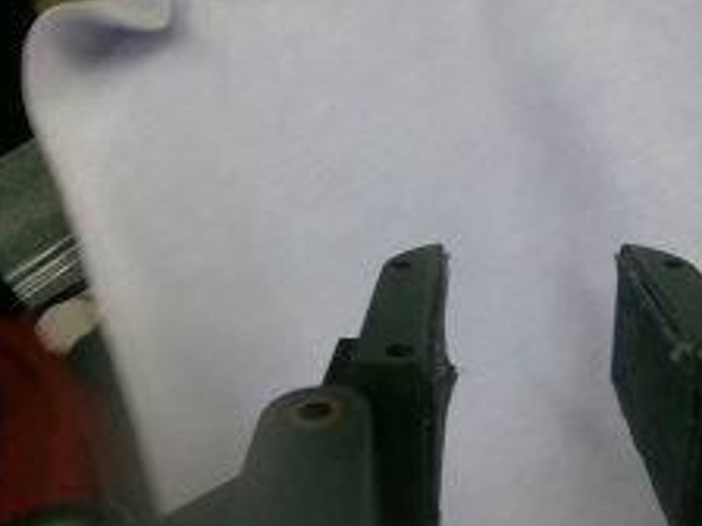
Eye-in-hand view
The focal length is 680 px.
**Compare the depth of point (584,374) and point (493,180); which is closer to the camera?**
point (584,374)

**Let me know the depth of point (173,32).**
approx. 12.1 inches

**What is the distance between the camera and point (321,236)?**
approx. 8.4 inches

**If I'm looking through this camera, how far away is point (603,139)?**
approx. 7.6 inches

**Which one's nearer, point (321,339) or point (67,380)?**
point (321,339)

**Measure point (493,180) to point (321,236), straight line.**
approx. 2.2 inches

